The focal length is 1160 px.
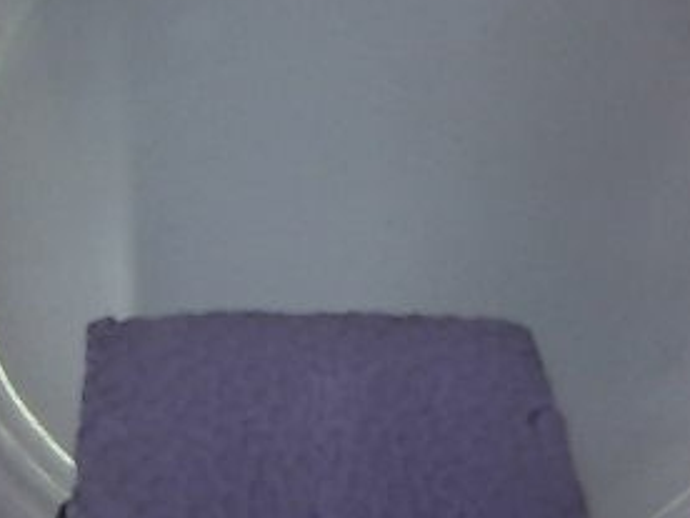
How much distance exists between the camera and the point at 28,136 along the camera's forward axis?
186 mm

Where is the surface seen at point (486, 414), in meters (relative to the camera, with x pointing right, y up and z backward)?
(0.016, -0.017, -0.136)

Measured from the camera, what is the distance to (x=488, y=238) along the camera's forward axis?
0.20 metres

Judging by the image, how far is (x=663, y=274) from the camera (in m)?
0.21

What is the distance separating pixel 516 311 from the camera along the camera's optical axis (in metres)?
0.21

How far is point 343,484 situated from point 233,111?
0.08 metres

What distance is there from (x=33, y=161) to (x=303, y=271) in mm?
50

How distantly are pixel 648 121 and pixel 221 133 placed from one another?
6.9 cm

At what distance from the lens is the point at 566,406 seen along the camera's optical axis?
21.8 centimetres

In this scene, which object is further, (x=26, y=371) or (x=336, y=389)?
(x=26, y=371)

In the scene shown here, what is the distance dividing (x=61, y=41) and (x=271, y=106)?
36 millimetres

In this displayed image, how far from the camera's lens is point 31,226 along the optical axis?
7.62 inches

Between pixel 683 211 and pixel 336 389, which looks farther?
pixel 683 211

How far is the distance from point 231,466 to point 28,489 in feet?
0.33

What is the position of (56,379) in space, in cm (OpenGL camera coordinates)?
(-5.2, -2.2, -20.8)

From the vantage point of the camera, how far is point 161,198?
0.19m

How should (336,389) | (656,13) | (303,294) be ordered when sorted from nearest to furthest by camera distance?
1. (336,389)
2. (656,13)
3. (303,294)

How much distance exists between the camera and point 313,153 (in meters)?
0.19

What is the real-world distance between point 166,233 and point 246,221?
0.01 metres

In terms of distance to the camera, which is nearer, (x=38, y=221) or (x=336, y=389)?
(x=336, y=389)

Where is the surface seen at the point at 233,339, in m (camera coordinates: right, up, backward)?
(-0.013, -0.010, -0.139)

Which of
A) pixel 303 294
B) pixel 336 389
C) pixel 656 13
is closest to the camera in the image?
pixel 336 389

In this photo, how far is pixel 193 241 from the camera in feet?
0.65
